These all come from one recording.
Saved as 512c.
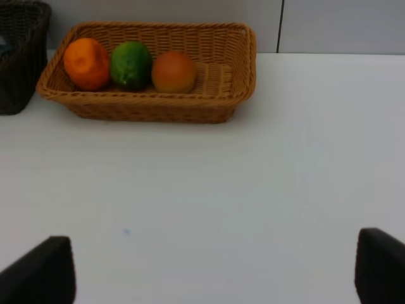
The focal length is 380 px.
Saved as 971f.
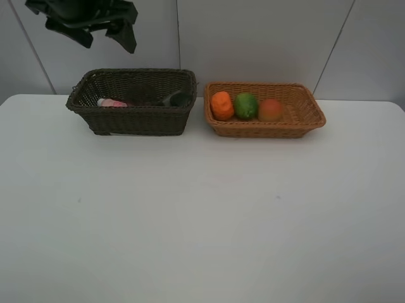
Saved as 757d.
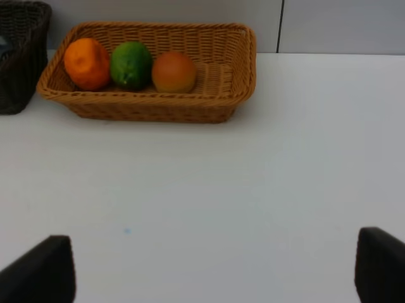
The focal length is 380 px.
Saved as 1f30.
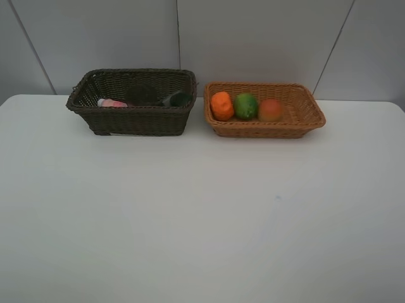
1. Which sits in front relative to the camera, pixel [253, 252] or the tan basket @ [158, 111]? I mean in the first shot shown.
pixel [253, 252]
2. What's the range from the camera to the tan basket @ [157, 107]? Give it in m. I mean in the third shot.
I'd estimate 0.512 m.
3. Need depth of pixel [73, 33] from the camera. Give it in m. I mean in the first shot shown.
Looks like 0.588 m.
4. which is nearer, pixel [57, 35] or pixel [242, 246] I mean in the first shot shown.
The closer one is pixel [242, 246].
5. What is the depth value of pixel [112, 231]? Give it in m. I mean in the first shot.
Around 0.438 m.
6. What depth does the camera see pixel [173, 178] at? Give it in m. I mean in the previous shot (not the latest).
The camera is 0.486 m from pixel [173, 178].
